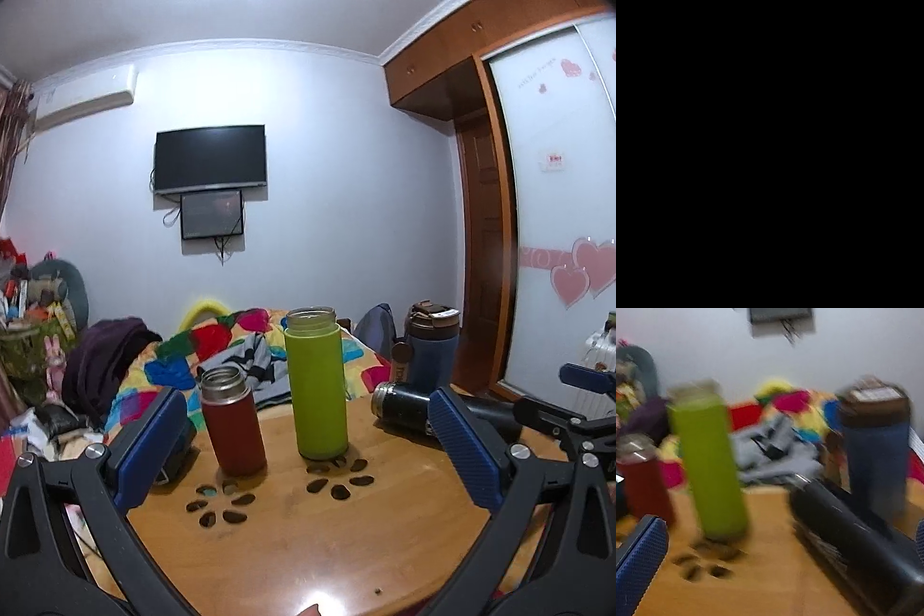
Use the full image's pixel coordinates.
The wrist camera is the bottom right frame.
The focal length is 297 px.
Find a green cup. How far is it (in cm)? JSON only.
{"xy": [710, 461], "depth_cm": 30.3}
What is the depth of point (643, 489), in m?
0.33
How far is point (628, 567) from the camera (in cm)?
7.8
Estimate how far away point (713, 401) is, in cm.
29.3
